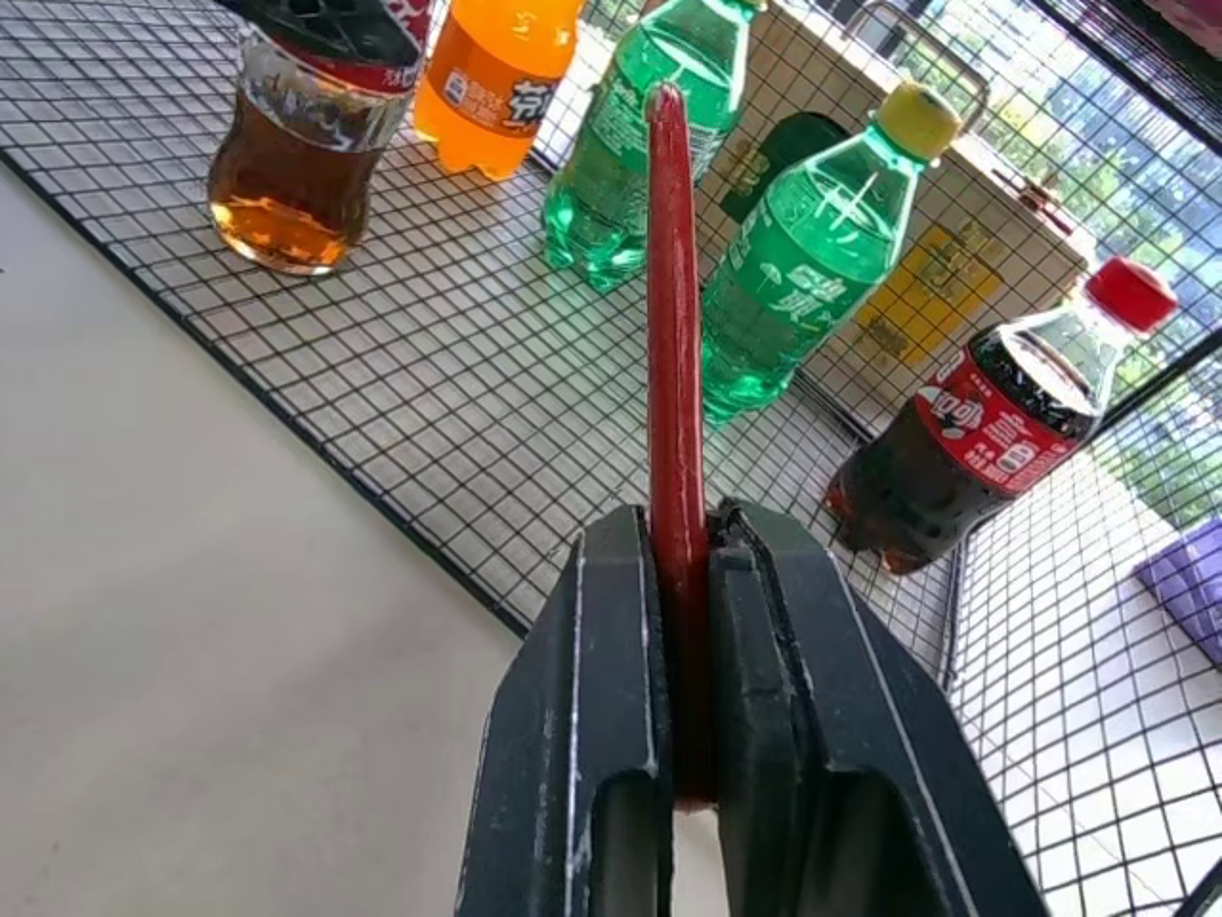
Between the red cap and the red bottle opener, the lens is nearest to the red bottle opener.
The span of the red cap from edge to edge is 28 mm.
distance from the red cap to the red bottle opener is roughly 264 mm
